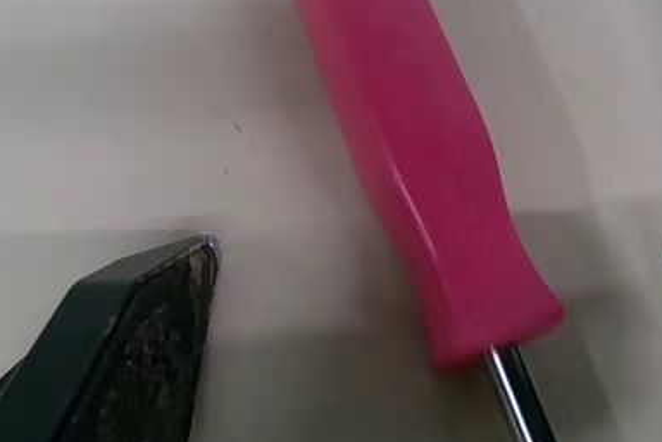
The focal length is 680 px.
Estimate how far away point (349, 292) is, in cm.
10.8
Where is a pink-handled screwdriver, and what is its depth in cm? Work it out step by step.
Location: (411, 170)
Edge pixels: (407, 266), (511, 224)
Apparent size = sqrt((511 - 407)^2 + (266 - 224)^2) = 112 px
Physical size: about 1.6 cm
Distance = focal length * physical size / apparent size = 680 * 1.6 / 112 = 9.7 cm
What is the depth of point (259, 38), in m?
0.127
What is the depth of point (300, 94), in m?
0.123
